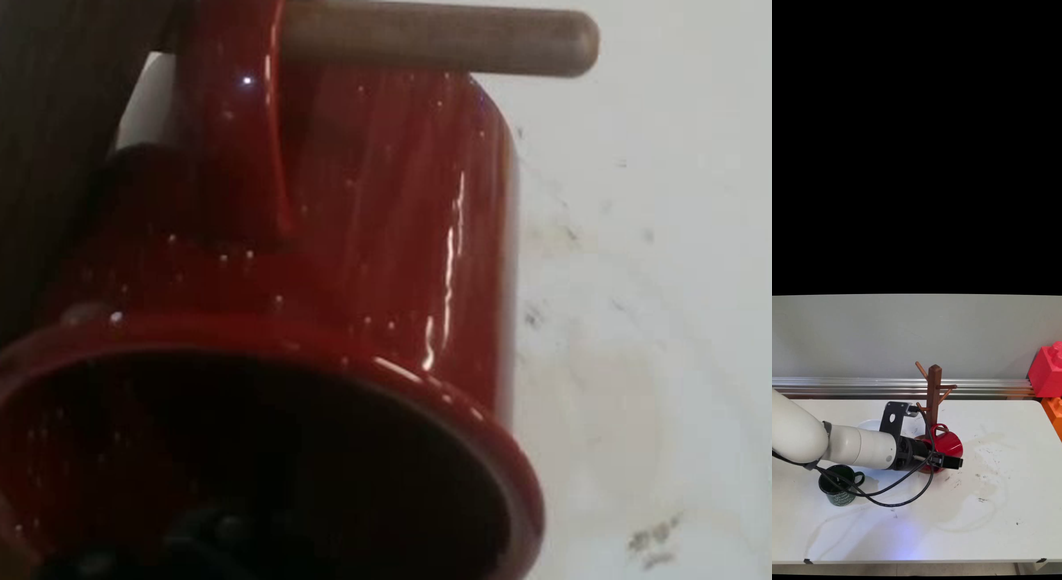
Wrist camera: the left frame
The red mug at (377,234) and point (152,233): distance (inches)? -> 1.4in
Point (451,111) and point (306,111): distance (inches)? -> 1.2in
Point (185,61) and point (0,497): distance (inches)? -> 3.3in
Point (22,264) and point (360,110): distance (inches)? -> 2.8in
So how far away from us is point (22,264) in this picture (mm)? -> Somewhere near 196mm.
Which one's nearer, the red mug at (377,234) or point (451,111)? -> The red mug at (377,234).
